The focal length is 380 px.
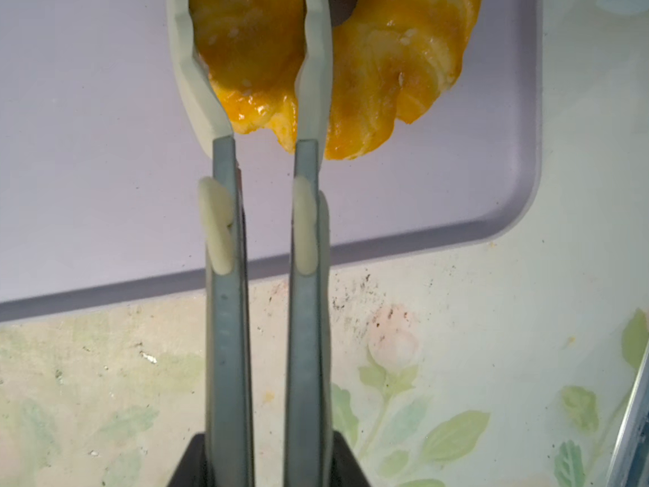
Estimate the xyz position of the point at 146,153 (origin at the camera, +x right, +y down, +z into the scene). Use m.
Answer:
(-0.099, -0.046, 0.196)

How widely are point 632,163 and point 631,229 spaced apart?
0.038m

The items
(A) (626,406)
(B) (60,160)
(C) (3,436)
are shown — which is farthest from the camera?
(A) (626,406)

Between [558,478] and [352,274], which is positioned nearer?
[352,274]

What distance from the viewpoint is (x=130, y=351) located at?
225 mm

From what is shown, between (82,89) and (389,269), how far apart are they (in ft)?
0.659

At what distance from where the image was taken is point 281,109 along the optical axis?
0.137m

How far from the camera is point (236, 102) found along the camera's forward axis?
0.435 ft

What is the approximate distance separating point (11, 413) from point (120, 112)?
0.198 meters

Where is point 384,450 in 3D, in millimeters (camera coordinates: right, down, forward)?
(38, 134, 277)

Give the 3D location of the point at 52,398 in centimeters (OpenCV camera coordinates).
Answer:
(-17.7, 9.5, 22.2)

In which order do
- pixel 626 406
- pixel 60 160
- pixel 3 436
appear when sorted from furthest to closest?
1. pixel 626 406
2. pixel 3 436
3. pixel 60 160

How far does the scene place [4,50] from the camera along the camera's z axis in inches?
6.69

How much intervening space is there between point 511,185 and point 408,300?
87 mm

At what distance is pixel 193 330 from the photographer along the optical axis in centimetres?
22.9

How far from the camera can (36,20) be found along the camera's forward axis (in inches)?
6.71

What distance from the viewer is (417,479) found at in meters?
0.288

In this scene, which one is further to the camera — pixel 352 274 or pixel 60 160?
pixel 352 274

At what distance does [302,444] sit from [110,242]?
0.182 m

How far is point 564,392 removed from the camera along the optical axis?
0.292m

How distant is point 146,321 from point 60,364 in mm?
63

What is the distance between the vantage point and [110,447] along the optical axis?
0.238 m

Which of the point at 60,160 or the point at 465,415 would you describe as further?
the point at 465,415
